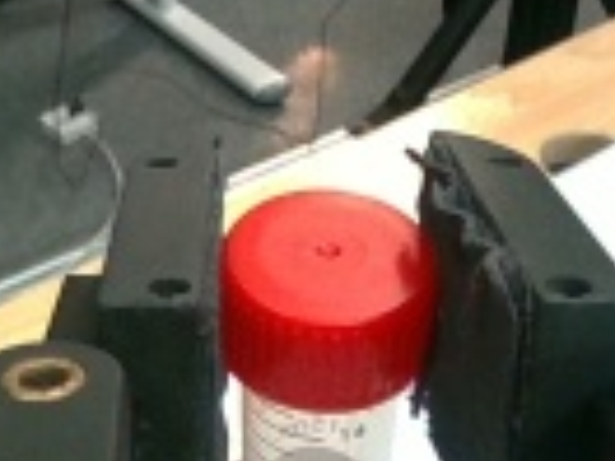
From the look of it, the spot at pixel (114, 155) is 153.7 centimetres from the camera.
The red-capped tube located at (323, 398) lies at a distance from the spot at pixel (412, 72) of about 152.6 centimetres.
Between the spot at pixel (375, 58) and the spot at pixel (337, 430), the one that comes first in depth is the spot at pixel (337, 430).
